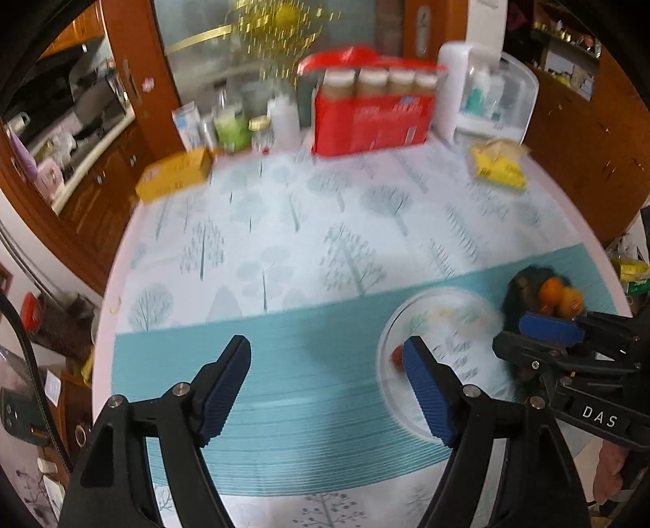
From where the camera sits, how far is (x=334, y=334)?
290 millimetres

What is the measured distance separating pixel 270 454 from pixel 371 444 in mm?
110

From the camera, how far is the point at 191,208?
1.417 feet

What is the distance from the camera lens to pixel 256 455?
215mm

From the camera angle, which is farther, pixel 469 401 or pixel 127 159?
pixel 127 159

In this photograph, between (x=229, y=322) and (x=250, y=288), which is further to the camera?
(x=250, y=288)

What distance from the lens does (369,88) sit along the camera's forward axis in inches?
14.02

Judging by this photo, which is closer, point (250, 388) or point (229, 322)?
point (250, 388)

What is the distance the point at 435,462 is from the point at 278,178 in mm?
520

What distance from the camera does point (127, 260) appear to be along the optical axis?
0.376 m

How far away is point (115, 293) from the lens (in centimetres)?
33.7

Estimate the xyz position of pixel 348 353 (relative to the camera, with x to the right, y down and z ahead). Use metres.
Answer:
(0.029, 0.090, 0.278)

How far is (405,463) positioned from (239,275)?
12.66 inches

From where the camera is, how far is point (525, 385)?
0.205 m

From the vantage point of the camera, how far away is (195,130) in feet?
1.521

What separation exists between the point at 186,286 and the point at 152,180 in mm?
310

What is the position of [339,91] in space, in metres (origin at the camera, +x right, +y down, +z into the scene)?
(0.027, -0.315, 0.344)

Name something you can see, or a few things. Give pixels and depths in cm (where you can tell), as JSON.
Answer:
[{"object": "red fruit", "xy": [397, 358]}, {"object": "plate", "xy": [515, 288], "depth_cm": 27.6}]
